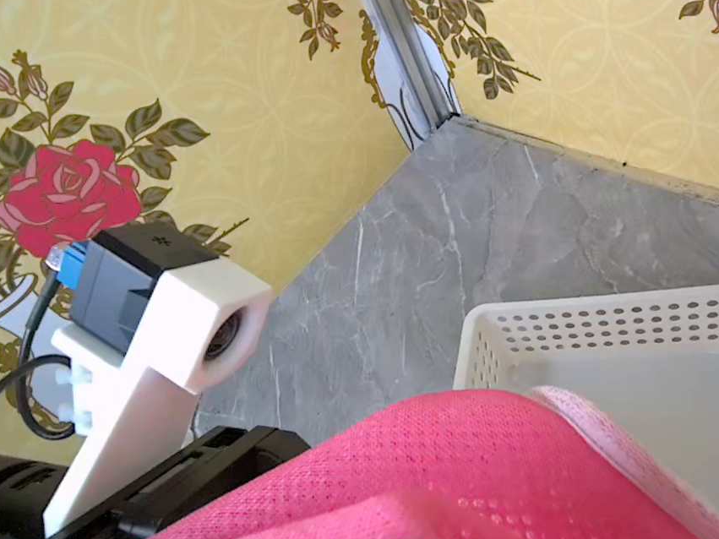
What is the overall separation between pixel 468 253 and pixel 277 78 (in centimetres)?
31.8

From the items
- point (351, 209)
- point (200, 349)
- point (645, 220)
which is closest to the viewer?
point (200, 349)

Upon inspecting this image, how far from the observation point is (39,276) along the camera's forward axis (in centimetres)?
65.2

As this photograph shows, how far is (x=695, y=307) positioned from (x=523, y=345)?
0.510 ft

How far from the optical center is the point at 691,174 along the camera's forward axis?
0.586 m

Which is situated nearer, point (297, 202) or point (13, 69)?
point (13, 69)

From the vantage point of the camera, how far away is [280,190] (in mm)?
799

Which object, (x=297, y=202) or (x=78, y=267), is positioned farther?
(x=297, y=202)

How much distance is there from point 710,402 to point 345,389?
359 millimetres

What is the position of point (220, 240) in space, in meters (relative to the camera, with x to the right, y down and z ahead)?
(-0.168, -0.034, 0.767)

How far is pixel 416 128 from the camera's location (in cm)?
87.8

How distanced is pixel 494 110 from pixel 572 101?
0.487 feet

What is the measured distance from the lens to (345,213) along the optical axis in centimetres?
88.1

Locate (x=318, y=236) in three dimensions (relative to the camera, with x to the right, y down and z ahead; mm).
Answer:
(-52, -44, 860)

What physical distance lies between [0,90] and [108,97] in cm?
8.9

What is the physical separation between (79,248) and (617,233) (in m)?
0.545

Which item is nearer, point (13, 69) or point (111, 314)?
point (111, 314)

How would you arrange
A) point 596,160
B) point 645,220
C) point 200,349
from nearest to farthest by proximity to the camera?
point 200,349 < point 645,220 < point 596,160

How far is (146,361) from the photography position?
0.180m

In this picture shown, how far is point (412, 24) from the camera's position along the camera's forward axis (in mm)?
795

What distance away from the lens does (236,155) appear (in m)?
0.743

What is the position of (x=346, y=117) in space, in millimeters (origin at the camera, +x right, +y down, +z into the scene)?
(-10, -202, 828)

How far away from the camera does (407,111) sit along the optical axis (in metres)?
0.865
